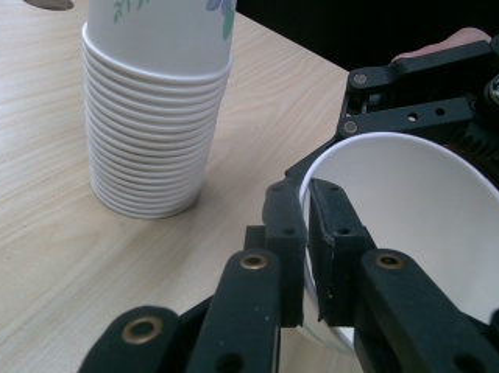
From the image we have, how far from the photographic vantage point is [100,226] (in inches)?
8.18

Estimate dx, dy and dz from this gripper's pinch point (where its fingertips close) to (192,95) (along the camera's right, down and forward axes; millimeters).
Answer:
(-44, -51, 52)

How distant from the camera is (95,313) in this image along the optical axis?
17.3cm

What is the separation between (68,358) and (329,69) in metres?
0.47

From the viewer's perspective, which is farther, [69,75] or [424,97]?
[69,75]

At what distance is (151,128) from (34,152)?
0.11 metres

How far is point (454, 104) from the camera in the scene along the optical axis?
0.12 meters

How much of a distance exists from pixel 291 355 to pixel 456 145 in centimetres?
13.5

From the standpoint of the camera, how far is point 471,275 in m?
0.10

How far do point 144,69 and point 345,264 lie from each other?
0.409 feet

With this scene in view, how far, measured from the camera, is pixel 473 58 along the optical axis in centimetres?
12.5

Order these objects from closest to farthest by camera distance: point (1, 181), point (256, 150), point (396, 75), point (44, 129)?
point (396, 75)
point (1, 181)
point (44, 129)
point (256, 150)

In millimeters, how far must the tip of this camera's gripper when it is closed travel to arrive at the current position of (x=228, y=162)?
173

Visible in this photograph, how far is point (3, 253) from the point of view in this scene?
182 millimetres

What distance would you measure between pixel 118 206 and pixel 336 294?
0.17 meters

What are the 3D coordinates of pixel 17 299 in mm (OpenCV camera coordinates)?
(-111, 54, 168)

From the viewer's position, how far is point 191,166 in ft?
0.67

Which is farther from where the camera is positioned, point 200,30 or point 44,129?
point 44,129

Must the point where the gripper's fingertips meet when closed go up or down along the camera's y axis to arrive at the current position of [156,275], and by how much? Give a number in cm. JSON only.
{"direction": "down", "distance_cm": 4.3}

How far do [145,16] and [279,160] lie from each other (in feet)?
0.60

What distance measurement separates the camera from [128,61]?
0.489ft

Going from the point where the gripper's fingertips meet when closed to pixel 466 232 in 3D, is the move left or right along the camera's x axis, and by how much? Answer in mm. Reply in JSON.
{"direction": "right", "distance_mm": 50}

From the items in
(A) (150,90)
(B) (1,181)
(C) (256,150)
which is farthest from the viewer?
(C) (256,150)

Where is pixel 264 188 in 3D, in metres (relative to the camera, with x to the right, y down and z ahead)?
(0.012, 0.002, 0.270)

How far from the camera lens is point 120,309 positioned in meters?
0.18

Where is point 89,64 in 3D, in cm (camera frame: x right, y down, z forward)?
(-7.3, -5.6, 15.9)

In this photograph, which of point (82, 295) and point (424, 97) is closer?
point (424, 97)
